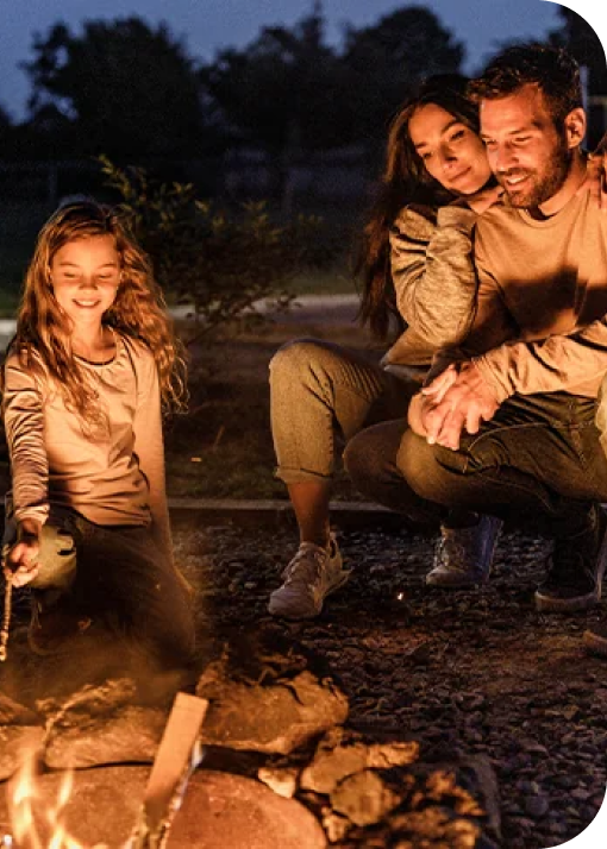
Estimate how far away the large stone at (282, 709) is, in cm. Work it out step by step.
Endpoints: (198, 694), (349, 705)
Actual span ≈ 34.3 cm
Apparent span = sqrt((349 - 198)^2 + (705 - 694)^2) = 151 px
Focal length ≈ 1330 px
Depth = focal length * actual span / apparent span = 1330 * 34.3 / 151 = 302.1 cm
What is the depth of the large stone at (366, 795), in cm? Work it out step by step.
Endpoints: (342, 780), (386, 816)
Actual span ≈ 11.7 cm
Apparent span = sqrt((386 - 342)^2 + (816 - 780)^2) = 57 px
Depth = focal length * actual span / apparent span = 1330 * 11.7 / 57 = 273.0 cm
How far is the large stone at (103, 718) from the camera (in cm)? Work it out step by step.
Endpoints: (45, 724), (165, 724)
Actual span ≈ 26.6 cm
Apparent span = 165 - 45 = 120 px
Depth = focal length * actual span / apparent span = 1330 * 26.6 / 120 = 294.8 cm
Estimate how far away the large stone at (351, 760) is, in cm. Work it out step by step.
Endpoints: (299, 787), (417, 742)
Actual span ≈ 27.2 cm
Apparent span = sqrt((417 - 299)^2 + (787 - 742)^2) = 126 px
Depth = focal length * actual span / apparent span = 1330 * 27.2 / 126 = 287.1 cm
